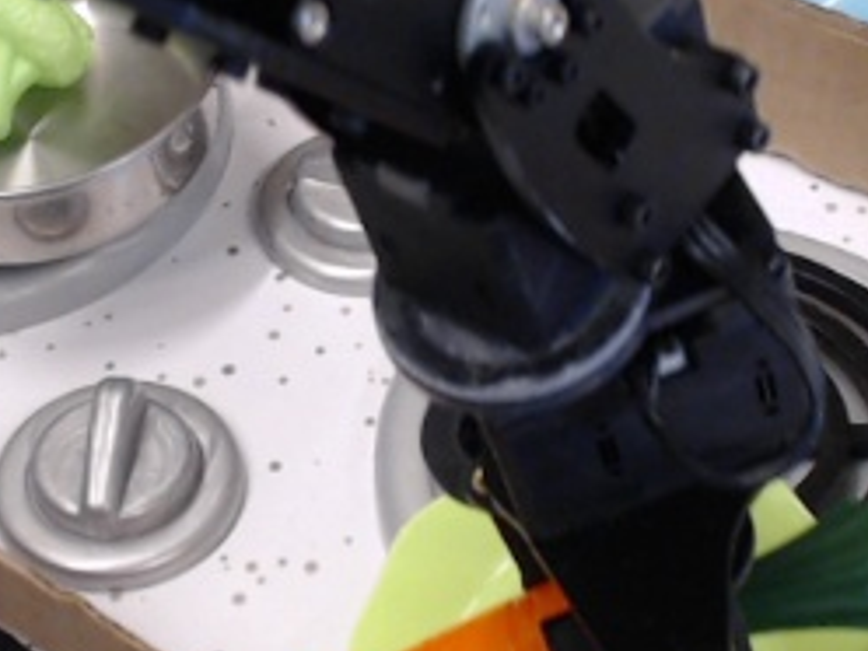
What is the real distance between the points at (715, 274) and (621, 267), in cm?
2.5
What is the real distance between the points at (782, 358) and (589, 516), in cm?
3.8
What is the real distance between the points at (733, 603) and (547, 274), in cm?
6.8
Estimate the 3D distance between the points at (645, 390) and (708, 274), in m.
0.02
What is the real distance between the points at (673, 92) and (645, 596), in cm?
8.5
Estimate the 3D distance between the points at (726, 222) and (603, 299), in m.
0.02
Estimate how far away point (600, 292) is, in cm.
28.1
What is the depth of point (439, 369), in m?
0.29
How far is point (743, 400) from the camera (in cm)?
30.3
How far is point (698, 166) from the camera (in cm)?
27.1
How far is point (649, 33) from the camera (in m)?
0.25
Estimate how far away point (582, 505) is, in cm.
31.1
